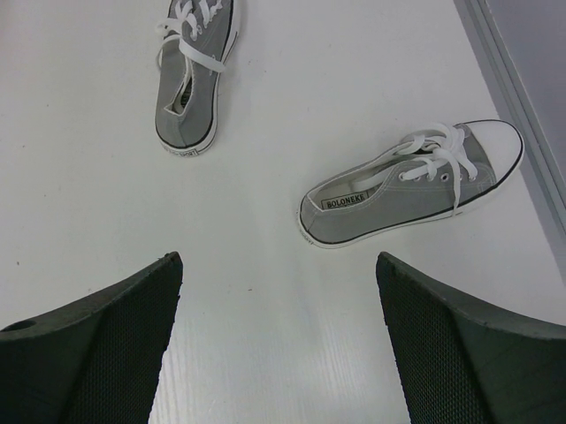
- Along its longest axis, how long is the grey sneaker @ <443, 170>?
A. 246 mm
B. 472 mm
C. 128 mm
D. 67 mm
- A
